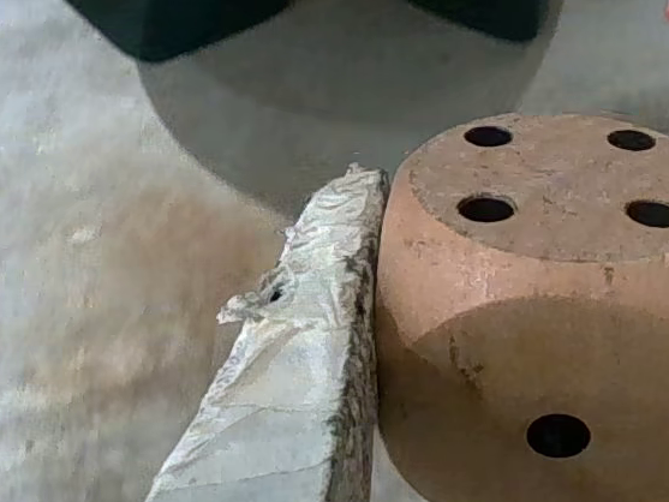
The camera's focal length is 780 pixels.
The z-distance from the camera to the spot at pixel (202, 250) is 975 mm.
The z-distance from the camera to the spot at pixel (82, 269) is 1027 mm.
The spot at pixel (59, 210) is at a depth of 1043 mm.
In the depth comparison of the spot at pixel (590, 4) and the spot at pixel (72, 43), the closer one is the spot at pixel (590, 4).
Seen from the camera, the spot at pixel (387, 107) lies at a depth of 969 mm.
In camera coordinates, the spot at pixel (635, 0) has a depth of 896 mm.
